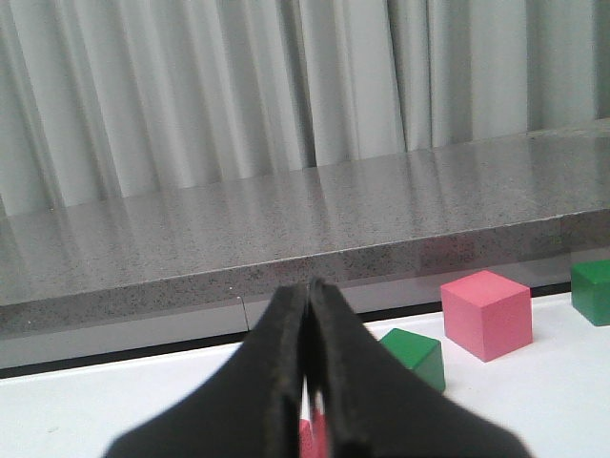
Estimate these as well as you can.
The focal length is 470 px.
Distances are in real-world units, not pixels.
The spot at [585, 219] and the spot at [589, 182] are 0.129m apart.
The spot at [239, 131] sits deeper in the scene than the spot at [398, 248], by 0.589m.
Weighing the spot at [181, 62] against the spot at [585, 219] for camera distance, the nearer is the spot at [585, 219].
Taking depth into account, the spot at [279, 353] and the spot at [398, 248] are 0.462m apart.
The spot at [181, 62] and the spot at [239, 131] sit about 0.207m from each other.
